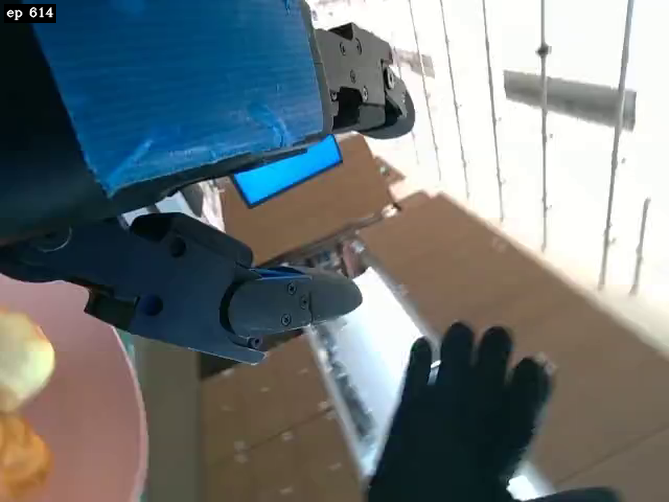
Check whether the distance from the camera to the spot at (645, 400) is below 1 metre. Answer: nope
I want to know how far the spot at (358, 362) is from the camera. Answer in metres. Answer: 2.74
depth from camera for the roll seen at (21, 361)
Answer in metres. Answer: 0.24
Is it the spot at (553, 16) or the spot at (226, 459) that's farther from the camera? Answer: spot at (553, 16)
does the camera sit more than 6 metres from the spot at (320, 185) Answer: nope
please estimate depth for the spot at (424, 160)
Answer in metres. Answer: 4.70
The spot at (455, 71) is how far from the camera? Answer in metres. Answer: 3.64
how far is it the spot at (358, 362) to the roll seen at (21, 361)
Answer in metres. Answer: 2.61
